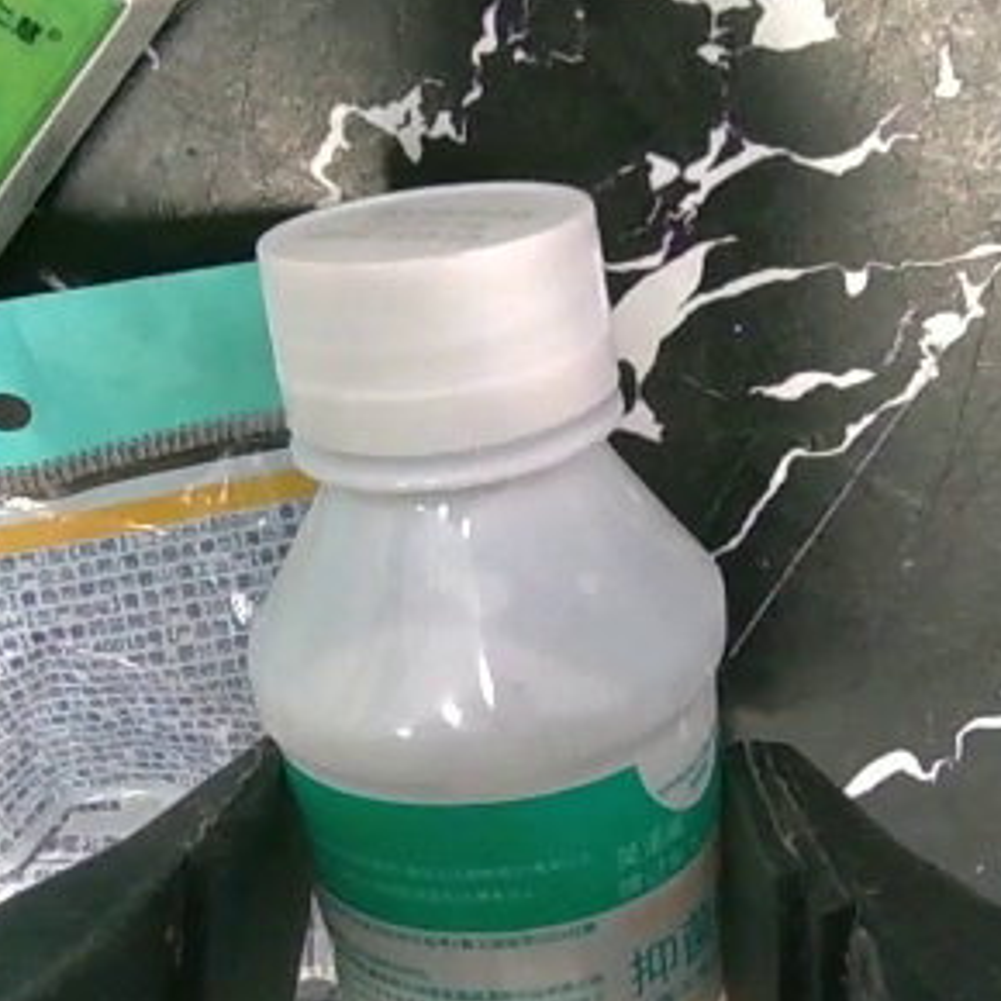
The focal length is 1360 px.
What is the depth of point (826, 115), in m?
0.13
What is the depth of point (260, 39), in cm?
12.9
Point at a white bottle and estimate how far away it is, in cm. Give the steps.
Location: (495, 626)
Edges: (261, 711), (713, 702)
Apparent size = √((713 − 261)² + (711 − 702)²) = 452 px
Actual size ≈ 4.0 cm
Distance from the camera = focal length × actual size / apparent size = 1360 × 4.0 / 452 = 12.0 cm
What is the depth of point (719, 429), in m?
0.14
